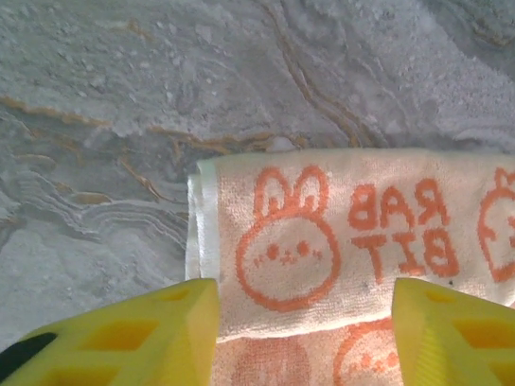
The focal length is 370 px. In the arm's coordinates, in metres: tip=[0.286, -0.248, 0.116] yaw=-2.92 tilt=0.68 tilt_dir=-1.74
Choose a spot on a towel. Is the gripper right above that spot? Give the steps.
Towel: pixel (371, 235)
Going straight down, the gripper lands at: (254, 266)
Gap right in the image ≈ 0.058 m
Gap up in the image ≈ 0.013 m
Image right, in the arm's axes = (cos(yaw), sin(yaw)) = (cos(-2.92), sin(-2.92)) = (-0.976, -0.220)
Image up, in the arm's axes = (-sin(yaw), cos(yaw)) = (0.220, -0.976)
Move = gap right · image right + gap up · image up = 0.058 · (-0.976, -0.220) + 0.013 · (0.220, -0.976) = (-0.054, -0.025) m
New position = tip + move = (0.286, -0.248) + (-0.054, -0.025) = (0.232, -0.273) m
Distance to move = √((-0.054)² + (-0.025)²) = 0.060 m
Lined up (within 0.02 m)? 0.060 ≥ 0.02, so no
